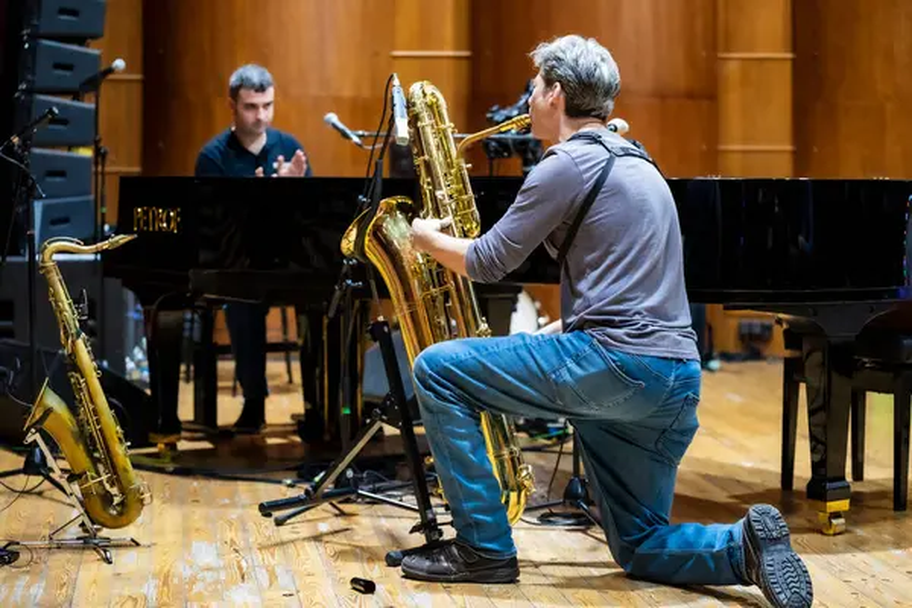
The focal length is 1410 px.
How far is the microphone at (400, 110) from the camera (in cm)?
384.4
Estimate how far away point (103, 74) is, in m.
6.383
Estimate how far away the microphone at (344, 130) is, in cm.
509.8
